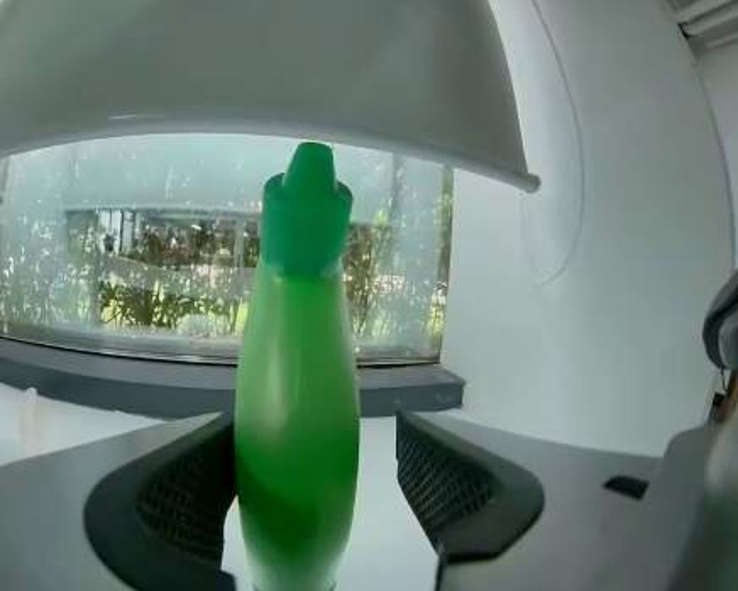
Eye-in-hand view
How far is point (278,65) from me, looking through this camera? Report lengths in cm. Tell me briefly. The range from the camera to point (278,65) is 16.0cm.
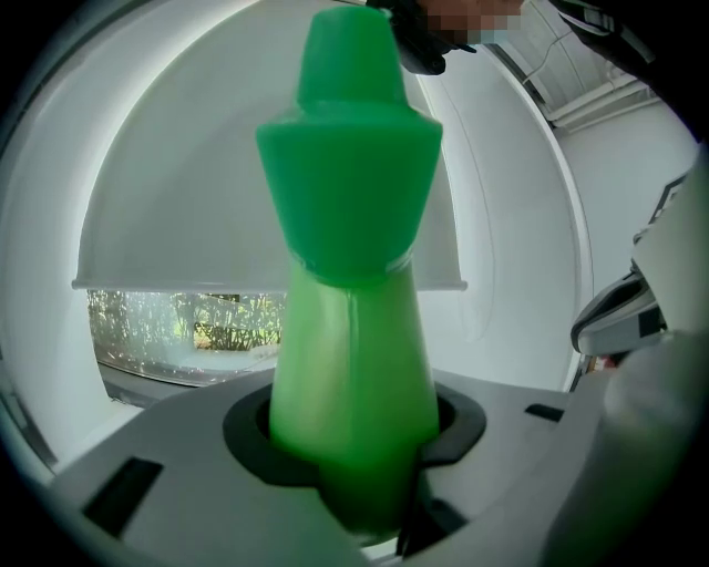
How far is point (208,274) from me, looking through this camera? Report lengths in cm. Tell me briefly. The range from the camera to point (208,274) is 17.9cm.
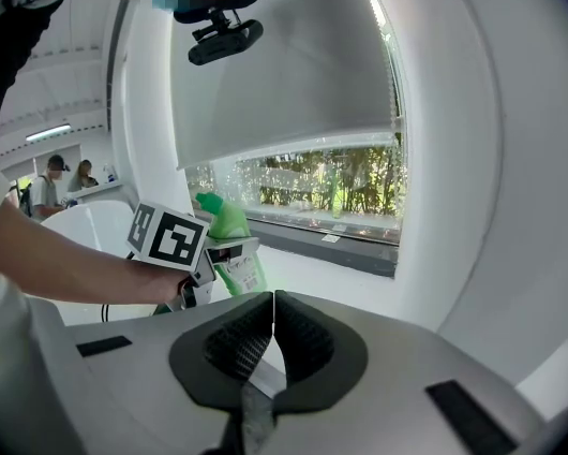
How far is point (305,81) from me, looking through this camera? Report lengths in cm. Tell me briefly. The range from the camera to point (305,81) is 20.5cm.
